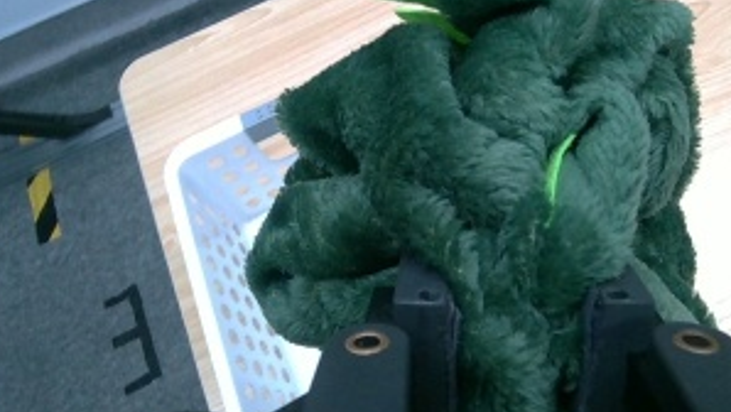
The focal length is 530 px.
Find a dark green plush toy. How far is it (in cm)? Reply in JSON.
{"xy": [494, 136], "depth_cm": 7.6}
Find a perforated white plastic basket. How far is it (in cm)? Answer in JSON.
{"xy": [224, 172], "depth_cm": 30.3}
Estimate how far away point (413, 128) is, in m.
0.080
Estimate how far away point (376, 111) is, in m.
0.088
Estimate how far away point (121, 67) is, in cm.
124.2
